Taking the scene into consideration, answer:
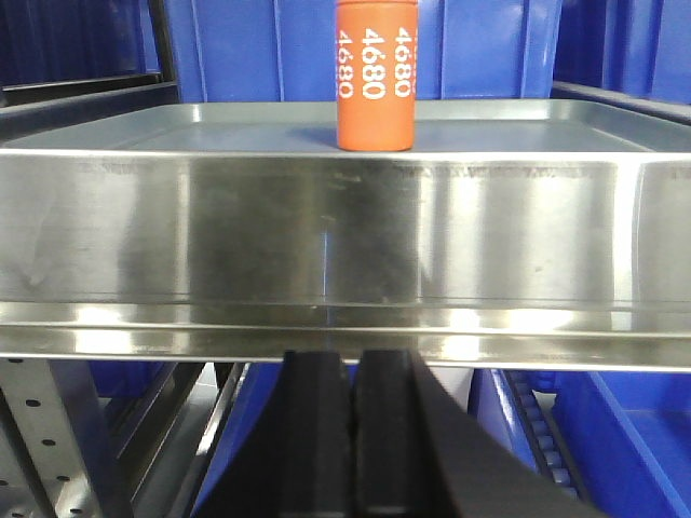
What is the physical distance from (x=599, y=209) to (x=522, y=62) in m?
0.274

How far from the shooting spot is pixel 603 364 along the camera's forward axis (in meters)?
0.245

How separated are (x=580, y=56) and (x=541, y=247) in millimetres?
495

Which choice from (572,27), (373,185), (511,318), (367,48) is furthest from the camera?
(572,27)

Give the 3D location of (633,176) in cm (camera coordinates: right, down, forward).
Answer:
(11.3, -2.6, 21.2)

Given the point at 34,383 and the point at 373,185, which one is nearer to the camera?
the point at 373,185

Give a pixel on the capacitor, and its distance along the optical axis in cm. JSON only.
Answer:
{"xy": [374, 76], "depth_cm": 28.9}

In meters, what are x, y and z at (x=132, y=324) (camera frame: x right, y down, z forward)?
(-0.099, 0.038, 0.249)

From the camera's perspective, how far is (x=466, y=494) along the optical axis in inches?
2.62

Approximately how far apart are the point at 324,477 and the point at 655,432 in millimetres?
992

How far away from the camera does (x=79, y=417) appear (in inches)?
19.00

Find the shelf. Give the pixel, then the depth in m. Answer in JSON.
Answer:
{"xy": [323, 231], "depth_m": 0.226}

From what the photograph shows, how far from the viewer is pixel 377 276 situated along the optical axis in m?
0.232

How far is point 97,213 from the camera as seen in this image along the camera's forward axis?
230 millimetres

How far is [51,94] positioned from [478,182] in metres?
0.583

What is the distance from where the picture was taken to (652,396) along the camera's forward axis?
89.0 centimetres

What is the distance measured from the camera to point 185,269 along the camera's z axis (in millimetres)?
237

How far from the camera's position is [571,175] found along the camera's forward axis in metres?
0.212
